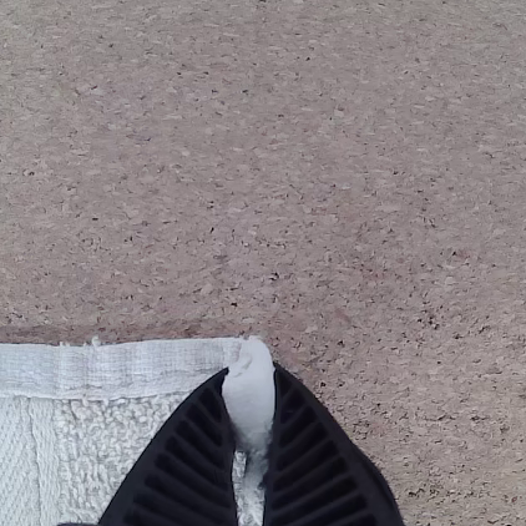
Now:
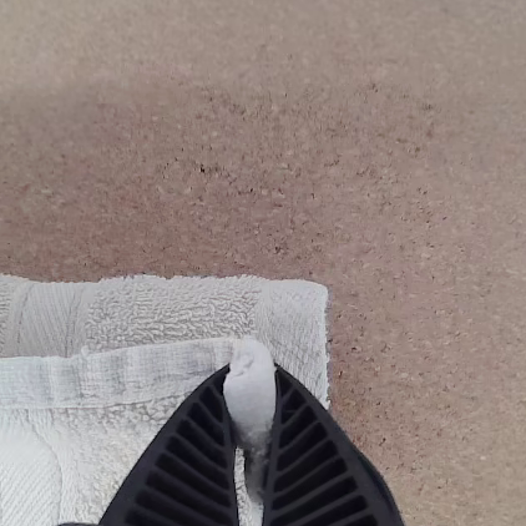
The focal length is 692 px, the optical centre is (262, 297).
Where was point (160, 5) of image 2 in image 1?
[20, 185]
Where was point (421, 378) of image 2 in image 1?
out of view
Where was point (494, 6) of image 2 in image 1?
out of view
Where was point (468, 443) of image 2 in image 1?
out of view
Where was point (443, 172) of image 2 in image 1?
out of view
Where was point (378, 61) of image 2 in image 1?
[428, 263]
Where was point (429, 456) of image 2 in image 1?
out of view
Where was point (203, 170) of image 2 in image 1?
hidden
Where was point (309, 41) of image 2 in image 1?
[301, 237]
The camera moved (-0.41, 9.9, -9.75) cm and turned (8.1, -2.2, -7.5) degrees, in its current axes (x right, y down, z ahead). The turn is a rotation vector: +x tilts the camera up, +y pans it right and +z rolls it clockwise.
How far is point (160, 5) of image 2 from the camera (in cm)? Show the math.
Same point in image 1: (20, 185)
Lens distortion: too large to triangulate
Depth by eye ≈ 23.3 cm
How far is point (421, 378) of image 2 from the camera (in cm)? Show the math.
Same point in image 1: out of view, so can't triangulate
Depth by eye ≈ 20.4 cm
